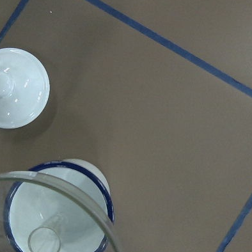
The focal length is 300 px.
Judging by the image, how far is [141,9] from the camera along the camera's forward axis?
1.304 feet

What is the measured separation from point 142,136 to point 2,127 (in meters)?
0.183

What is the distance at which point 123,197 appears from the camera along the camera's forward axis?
0.391 meters

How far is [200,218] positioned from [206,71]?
0.629 feet

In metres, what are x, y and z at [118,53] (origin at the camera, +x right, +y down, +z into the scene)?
(-0.010, -0.097, 0.396)

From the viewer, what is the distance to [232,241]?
1.289 ft

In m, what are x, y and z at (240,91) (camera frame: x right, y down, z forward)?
(0.149, -0.045, 0.398)

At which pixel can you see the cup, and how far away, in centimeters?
(84, 181), 29.0 centimeters

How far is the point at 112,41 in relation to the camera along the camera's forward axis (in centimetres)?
39.6

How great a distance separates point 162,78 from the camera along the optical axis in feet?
1.300

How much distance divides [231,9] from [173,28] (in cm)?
8.1

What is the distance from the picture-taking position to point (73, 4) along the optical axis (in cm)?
39.6

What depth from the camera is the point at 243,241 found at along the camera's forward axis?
39.3cm

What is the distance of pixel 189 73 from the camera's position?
0.397 meters

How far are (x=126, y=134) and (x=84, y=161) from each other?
65 millimetres
